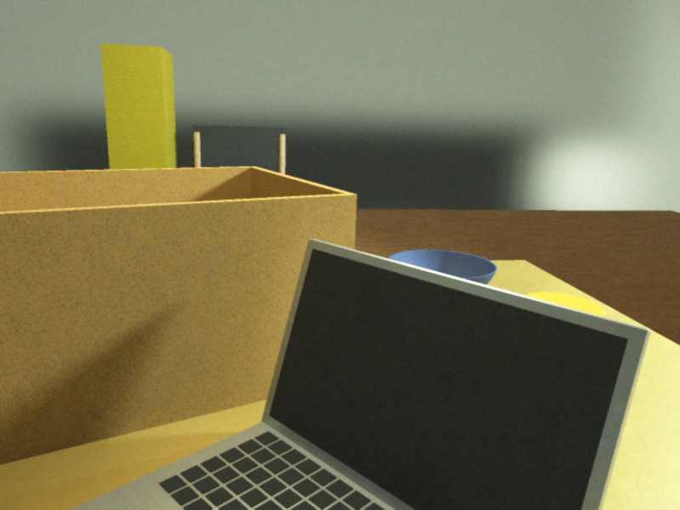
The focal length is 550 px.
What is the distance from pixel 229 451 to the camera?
0.487 metres

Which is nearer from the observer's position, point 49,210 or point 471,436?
point 471,436

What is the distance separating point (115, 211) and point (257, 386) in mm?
237

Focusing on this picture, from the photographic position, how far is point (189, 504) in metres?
0.421

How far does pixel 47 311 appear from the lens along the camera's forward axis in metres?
0.469

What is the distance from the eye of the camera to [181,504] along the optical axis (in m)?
0.421

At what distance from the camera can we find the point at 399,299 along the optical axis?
452 mm

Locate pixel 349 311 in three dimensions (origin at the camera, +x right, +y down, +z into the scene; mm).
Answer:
(9, 50, 485)

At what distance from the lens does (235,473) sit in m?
0.459

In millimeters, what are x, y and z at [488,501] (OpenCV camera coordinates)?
(101, 169, 376)

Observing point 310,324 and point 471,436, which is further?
point 310,324

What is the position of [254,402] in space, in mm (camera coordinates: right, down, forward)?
(-92, 159, 594)

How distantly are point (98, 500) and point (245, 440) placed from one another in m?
0.130

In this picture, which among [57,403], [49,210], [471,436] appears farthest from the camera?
[57,403]

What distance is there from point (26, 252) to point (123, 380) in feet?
0.479

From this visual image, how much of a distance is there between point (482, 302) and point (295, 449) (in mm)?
220

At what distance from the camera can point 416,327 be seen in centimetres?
43.6

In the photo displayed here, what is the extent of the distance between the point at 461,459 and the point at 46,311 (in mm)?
358

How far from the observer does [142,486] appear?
0.440 metres

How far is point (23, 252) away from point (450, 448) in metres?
0.370

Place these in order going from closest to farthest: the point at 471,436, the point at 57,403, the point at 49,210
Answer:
1. the point at 471,436
2. the point at 49,210
3. the point at 57,403

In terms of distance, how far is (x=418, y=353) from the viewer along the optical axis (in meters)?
0.432

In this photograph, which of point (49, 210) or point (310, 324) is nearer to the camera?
point (49, 210)
